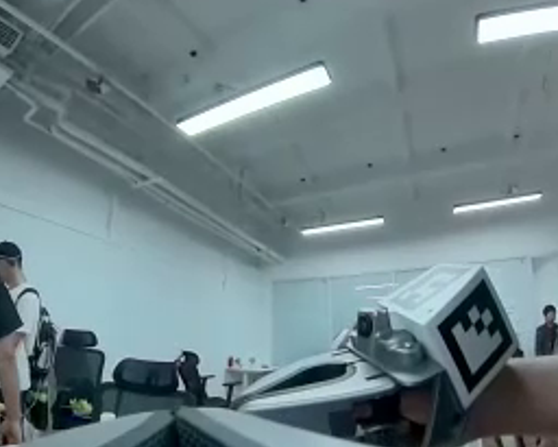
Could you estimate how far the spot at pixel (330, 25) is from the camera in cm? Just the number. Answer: 293
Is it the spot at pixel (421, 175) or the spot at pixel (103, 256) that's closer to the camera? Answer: spot at pixel (103, 256)
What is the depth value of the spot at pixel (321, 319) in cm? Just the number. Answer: 618
